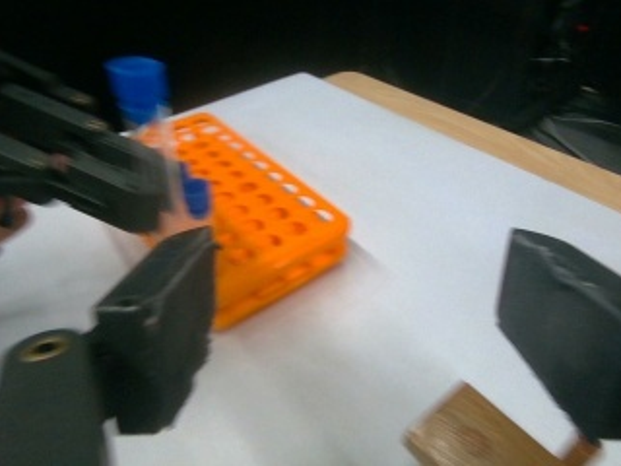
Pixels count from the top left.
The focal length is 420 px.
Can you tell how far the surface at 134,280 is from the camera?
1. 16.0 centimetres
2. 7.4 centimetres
2

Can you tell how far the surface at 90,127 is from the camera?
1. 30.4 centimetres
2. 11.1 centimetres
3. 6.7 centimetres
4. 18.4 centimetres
4

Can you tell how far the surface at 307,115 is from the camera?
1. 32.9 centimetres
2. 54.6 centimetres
2

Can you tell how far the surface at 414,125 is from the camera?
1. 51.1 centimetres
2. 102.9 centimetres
1

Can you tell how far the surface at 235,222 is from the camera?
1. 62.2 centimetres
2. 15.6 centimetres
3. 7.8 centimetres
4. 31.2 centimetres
4

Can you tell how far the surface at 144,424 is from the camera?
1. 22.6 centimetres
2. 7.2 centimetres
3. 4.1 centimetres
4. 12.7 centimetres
2

